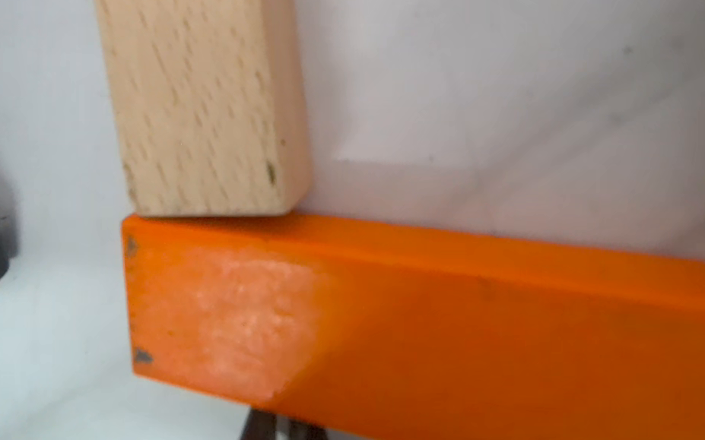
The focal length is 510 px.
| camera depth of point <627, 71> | 73 mm |
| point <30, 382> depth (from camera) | 119 mm |
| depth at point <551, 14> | 72 mm |
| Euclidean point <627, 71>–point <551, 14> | 12 mm |
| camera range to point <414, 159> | 83 mm |
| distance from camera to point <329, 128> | 84 mm |
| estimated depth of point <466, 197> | 84 mm |
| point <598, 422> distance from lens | 77 mm |
